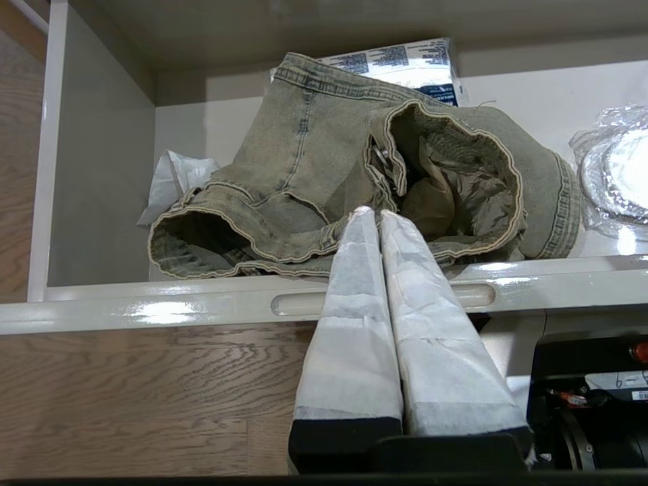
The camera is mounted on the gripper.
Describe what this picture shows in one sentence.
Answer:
My two white-wrapped gripper fingers are reaching over an open, light-coloured drawer that holds a faded denim garment and some plastic-wrapped items.
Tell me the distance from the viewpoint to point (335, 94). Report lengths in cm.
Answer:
44.6 cm
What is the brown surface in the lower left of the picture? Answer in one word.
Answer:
Floor
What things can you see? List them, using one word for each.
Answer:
Drawer, clothing, packages, gripper, floor
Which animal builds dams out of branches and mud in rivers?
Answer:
Beavers build dams out of branches and mud.
